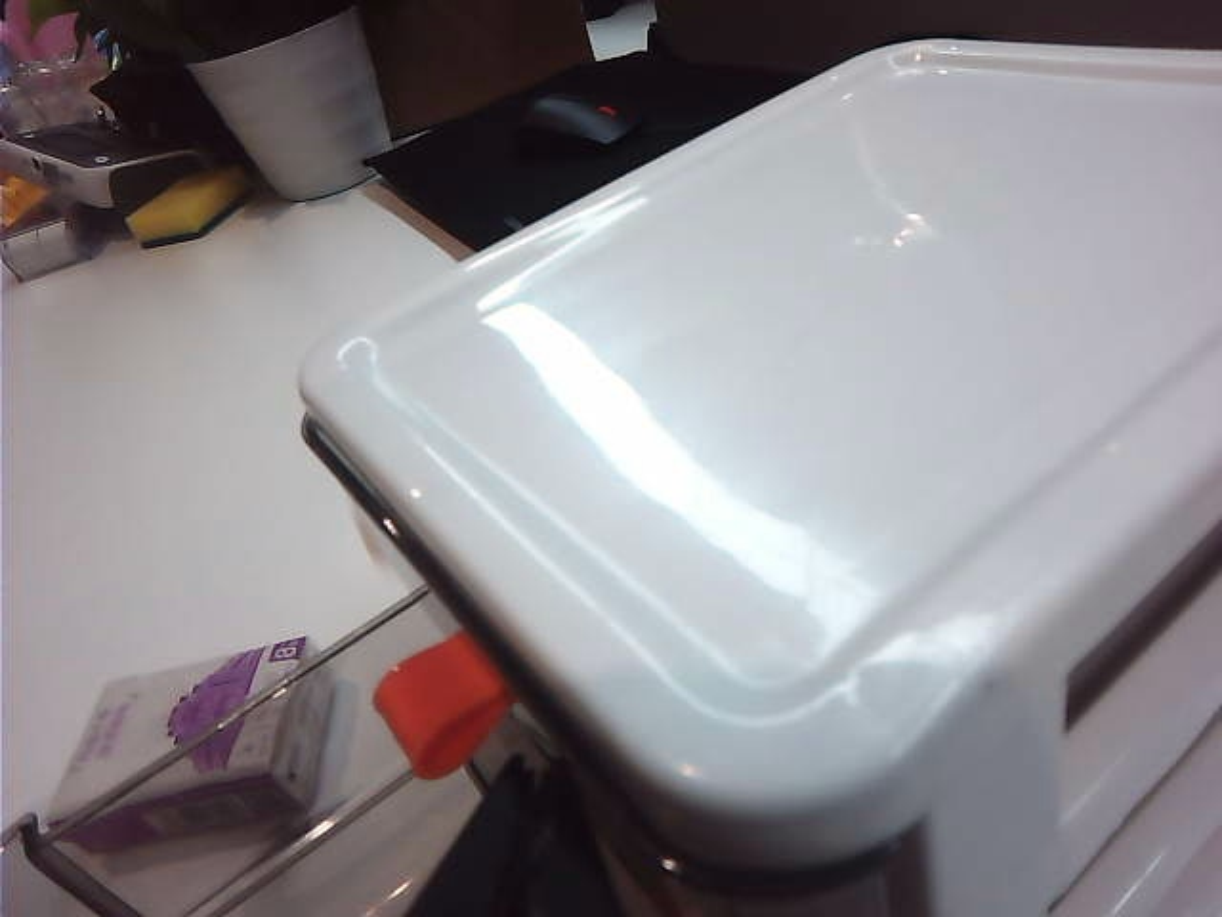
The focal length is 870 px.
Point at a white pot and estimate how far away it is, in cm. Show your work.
Position in the image: (298, 100)
Edges: (238, 137), (376, 88)
Span in the image = sqrt((376 - 238)^2 + (137 - 88)^2) = 146 px
True span ≈ 13.0 cm
Distance from the camera = focal length * true span / span in the image = 870 * 13.0 / 146 = 77.5 cm
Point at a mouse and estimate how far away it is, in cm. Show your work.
Position in the image: (558, 123)
Edges: (520, 122), (638, 122)
Span in the image = 638 - 520 = 118 px
True span ≈ 9.2 cm
Distance from the camera = focal length * true span / span in the image = 870 * 9.2 / 118 = 67.8 cm
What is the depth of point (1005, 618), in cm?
7.7
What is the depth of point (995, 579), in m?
0.080
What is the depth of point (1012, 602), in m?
0.078
